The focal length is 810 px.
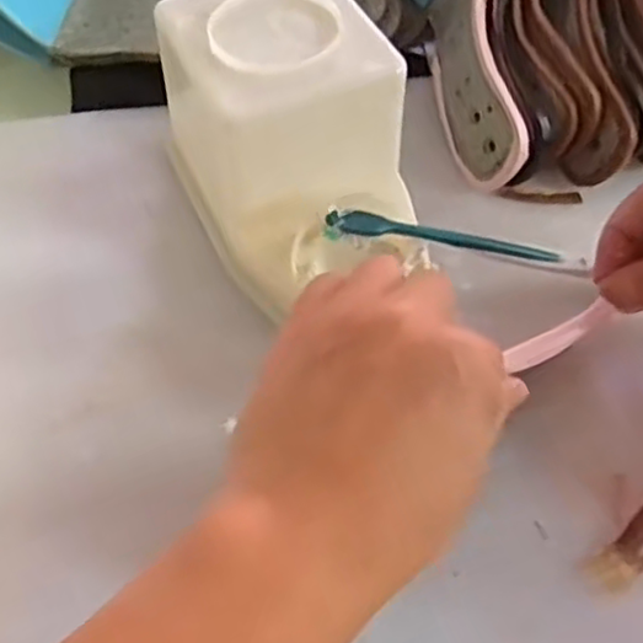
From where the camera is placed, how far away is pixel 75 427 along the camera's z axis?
39.1cm

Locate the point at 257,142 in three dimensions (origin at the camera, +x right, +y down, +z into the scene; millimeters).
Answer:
(-31, -88, 389)

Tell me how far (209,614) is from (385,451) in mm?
73

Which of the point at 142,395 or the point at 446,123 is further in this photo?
the point at 446,123

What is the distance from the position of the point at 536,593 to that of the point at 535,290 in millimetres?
151

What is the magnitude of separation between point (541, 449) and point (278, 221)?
0.164m

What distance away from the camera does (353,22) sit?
394 millimetres

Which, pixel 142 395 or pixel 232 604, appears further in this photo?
pixel 142 395

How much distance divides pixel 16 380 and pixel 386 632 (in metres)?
0.216

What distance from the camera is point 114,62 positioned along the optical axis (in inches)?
21.11

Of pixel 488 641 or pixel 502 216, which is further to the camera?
pixel 502 216

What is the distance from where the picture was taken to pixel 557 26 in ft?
1.578

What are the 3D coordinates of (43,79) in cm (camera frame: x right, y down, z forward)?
(-19.8, -17.2, 54.9)

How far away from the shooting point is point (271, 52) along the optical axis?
38.3cm

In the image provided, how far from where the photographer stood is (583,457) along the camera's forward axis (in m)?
0.384

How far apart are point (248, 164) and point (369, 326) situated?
0.141 m

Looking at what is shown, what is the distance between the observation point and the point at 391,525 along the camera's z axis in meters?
0.262

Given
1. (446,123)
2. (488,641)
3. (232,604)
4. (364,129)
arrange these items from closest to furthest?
(232,604), (488,641), (364,129), (446,123)

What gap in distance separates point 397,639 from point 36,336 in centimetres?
23.4

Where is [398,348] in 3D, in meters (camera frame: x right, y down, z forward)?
(0.026, 0.009, 0.277)

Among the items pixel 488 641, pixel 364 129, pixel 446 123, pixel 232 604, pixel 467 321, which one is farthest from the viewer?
pixel 446 123

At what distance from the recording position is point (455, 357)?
10.85 inches

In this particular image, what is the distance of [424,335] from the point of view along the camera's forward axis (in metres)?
0.280
